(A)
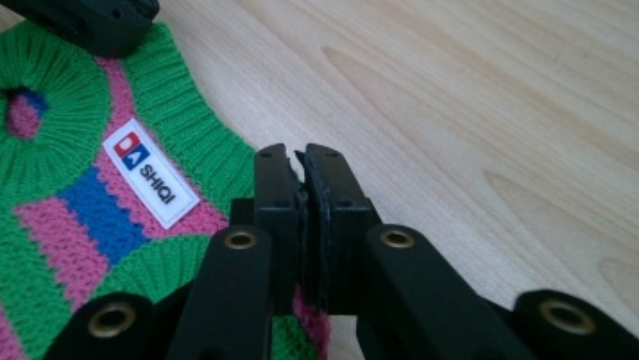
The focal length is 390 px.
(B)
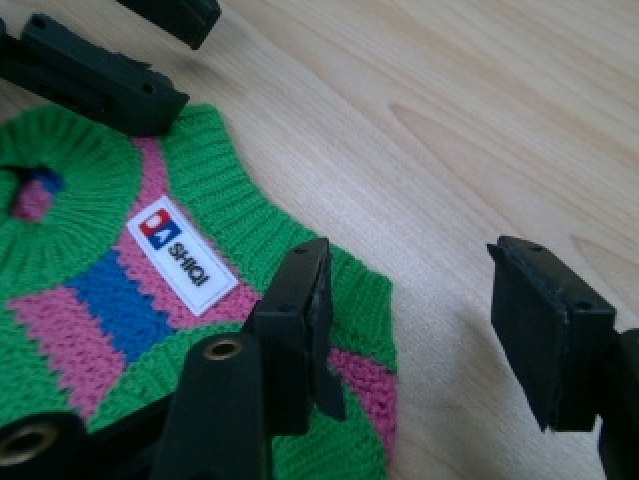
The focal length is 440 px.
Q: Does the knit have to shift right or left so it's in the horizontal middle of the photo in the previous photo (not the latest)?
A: right
